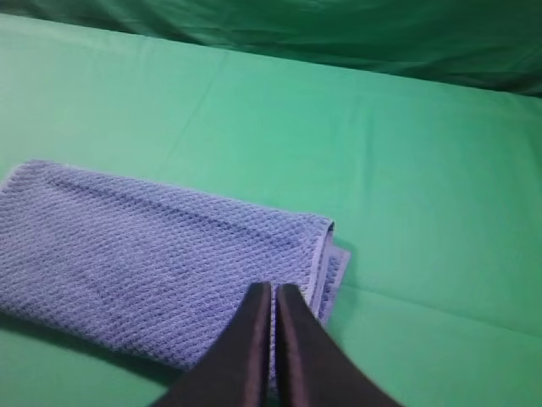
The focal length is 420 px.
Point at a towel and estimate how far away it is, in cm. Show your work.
Position in the image: (140, 267)
Opposite edges: (147, 357), (181, 188)
Size in the image = √((181 − 147)² + (357 − 188)²) = 172 px
Actual size ≈ 19.0 cm
Depth = focal length × actual size ÷ size in the image = 420 × 19.0 ÷ 172 = 46.4 cm
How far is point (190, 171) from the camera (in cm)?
55.9
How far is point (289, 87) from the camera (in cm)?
64.1
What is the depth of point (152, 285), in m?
0.434
